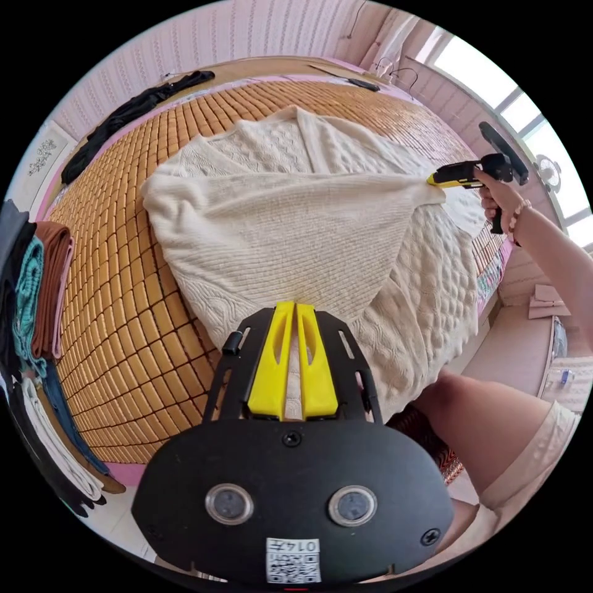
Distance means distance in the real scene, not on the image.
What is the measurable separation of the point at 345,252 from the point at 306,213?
0.068 m

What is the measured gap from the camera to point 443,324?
0.212 meters

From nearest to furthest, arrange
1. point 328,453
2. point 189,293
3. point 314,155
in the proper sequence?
point 328,453 → point 189,293 → point 314,155

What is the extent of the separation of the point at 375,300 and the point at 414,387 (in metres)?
0.146

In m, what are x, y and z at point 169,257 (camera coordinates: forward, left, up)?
(0.160, 0.147, 0.051)

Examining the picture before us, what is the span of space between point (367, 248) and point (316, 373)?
16.7 centimetres

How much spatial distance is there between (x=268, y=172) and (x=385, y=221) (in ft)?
0.604

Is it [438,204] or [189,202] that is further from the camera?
[438,204]

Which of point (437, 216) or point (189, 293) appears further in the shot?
point (437, 216)

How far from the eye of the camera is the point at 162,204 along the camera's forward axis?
158 millimetres

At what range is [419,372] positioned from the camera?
7.70 inches

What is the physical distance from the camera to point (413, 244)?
22.2 centimetres

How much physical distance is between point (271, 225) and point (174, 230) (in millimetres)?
118

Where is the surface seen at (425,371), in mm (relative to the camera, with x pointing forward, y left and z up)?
(200, -181, -100)

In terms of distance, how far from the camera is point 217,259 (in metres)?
0.168

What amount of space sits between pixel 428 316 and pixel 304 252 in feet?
0.628

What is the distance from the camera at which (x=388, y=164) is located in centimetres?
24.7

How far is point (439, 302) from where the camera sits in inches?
8.31

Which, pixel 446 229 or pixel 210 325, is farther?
pixel 446 229

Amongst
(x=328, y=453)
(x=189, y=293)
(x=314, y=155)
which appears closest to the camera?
(x=328, y=453)

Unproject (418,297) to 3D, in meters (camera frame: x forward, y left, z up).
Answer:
(0.209, -0.165, 0.006)

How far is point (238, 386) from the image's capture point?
66 millimetres

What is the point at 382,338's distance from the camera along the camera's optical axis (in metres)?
0.186
